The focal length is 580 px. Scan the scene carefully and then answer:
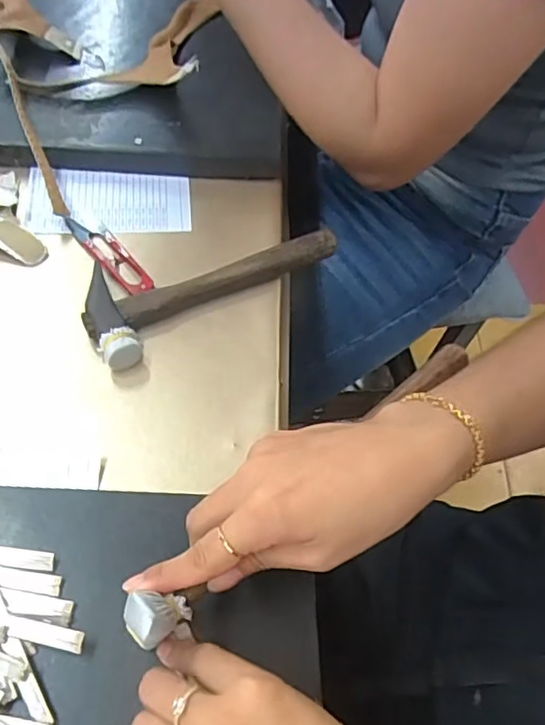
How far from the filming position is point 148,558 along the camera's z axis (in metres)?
0.333

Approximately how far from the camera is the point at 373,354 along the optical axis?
0.690m

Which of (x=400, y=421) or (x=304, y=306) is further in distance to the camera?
(x=304, y=306)

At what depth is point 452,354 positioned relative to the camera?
369mm

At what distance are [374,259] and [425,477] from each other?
0.432 meters

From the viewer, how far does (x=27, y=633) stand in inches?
11.27

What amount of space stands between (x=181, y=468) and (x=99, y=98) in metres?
0.380

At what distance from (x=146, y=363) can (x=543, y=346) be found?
26.1cm

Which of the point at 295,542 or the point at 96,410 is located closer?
the point at 295,542

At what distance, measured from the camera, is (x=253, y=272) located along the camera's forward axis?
1.570ft

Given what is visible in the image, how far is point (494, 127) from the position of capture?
1.977 feet

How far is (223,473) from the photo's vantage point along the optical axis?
398 mm

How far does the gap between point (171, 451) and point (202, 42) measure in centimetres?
44.4

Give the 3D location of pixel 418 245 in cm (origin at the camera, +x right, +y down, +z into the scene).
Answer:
(15.1, -11.8, 67.7)

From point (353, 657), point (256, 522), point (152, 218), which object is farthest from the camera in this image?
point (152, 218)

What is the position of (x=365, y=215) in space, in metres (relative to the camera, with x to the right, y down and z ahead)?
(0.096, -0.153, 0.687)

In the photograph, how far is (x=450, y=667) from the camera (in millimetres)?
369

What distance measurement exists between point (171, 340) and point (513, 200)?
0.413 meters

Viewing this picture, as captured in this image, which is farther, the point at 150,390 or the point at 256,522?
the point at 150,390

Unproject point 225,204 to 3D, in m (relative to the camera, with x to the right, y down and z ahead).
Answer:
(-0.046, -0.137, 0.551)

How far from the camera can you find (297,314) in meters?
0.651

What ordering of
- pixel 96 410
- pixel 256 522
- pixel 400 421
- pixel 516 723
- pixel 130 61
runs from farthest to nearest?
pixel 130 61 → pixel 96 410 → pixel 516 723 → pixel 400 421 → pixel 256 522

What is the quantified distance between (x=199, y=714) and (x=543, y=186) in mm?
631
